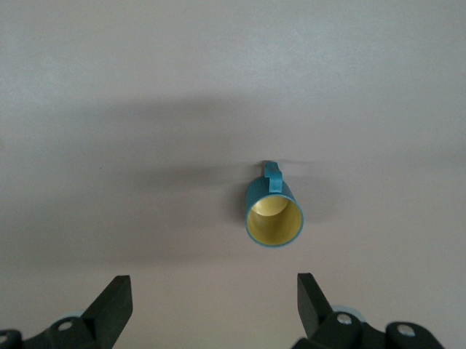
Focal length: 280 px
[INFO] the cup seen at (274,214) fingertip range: 0.34m
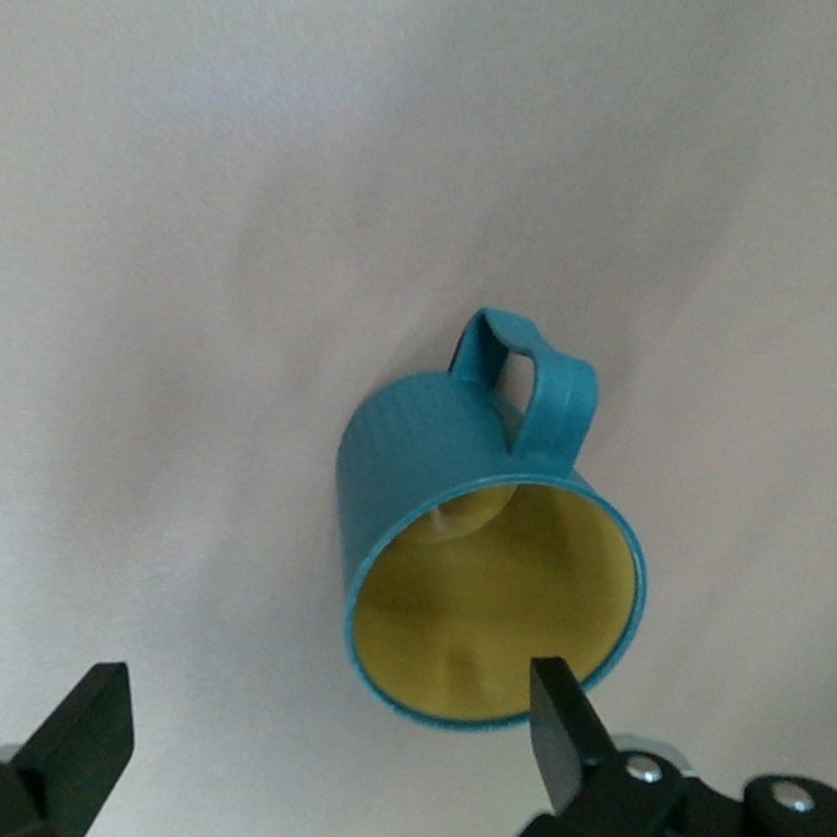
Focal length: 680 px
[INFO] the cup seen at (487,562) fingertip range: 0.09m
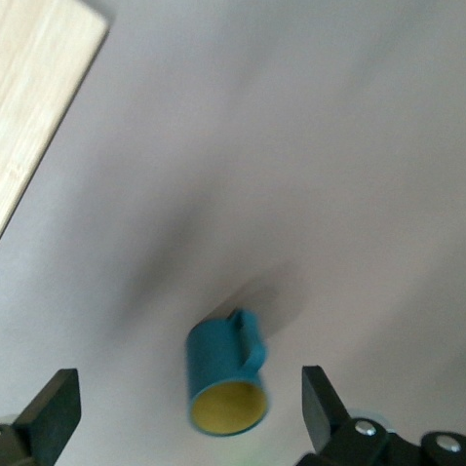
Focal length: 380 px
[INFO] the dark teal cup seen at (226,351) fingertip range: 0.23m
